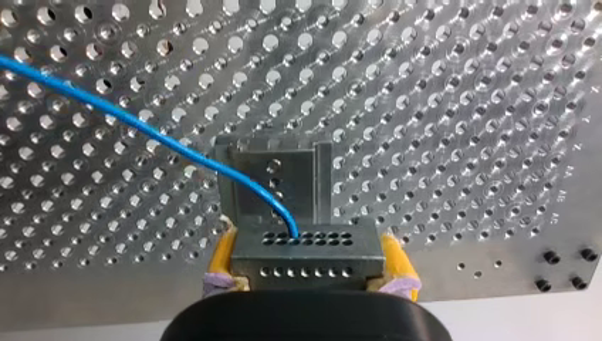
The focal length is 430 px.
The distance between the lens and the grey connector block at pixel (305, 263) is 13.5 cm.
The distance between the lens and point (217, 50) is 24.7 cm.
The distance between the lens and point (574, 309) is 38.6 cm.
